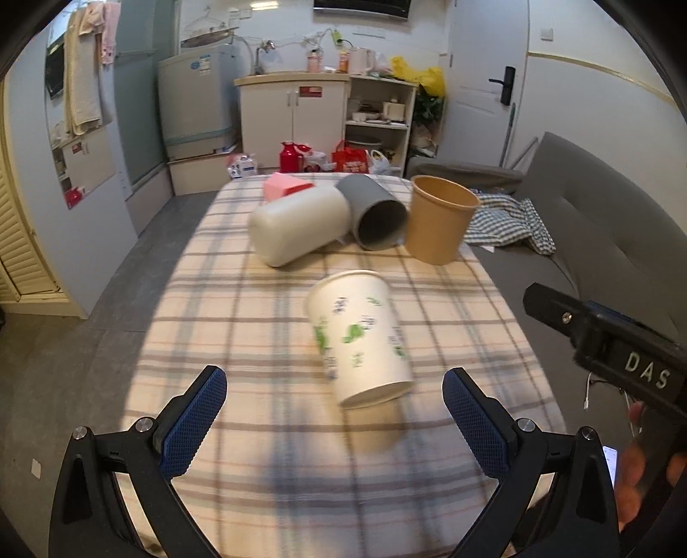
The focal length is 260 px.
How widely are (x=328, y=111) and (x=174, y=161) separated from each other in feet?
3.70

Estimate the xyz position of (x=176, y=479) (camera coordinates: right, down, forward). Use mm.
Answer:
(-111, 131, 127)

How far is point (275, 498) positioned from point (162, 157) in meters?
2.07

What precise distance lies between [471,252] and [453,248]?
65 mm

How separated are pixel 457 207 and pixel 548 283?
65.3cm

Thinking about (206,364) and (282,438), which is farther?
(206,364)

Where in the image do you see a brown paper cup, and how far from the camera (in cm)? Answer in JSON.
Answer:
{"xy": [440, 219], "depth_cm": 26.5}

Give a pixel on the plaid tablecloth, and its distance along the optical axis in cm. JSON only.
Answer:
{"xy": [257, 309], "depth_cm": 24.6}

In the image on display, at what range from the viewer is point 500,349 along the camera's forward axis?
22.2cm

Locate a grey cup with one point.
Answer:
[376, 213]

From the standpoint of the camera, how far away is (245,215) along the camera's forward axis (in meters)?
0.37

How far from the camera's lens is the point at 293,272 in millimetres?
286

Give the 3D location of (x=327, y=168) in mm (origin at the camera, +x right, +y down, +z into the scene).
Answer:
(-36, -822, 1596)

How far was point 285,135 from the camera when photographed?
154.7 centimetres

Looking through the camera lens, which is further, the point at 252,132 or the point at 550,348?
the point at 252,132

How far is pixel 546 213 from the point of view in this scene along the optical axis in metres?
0.73

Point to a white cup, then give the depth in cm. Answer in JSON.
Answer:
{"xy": [296, 225], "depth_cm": 25.8}

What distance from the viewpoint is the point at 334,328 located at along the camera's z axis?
169 mm

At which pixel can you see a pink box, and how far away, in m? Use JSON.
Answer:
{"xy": [283, 187], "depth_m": 0.314}

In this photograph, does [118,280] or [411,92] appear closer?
[118,280]

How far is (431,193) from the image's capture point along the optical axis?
0.31 metres

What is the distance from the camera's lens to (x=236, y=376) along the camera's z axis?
195 mm
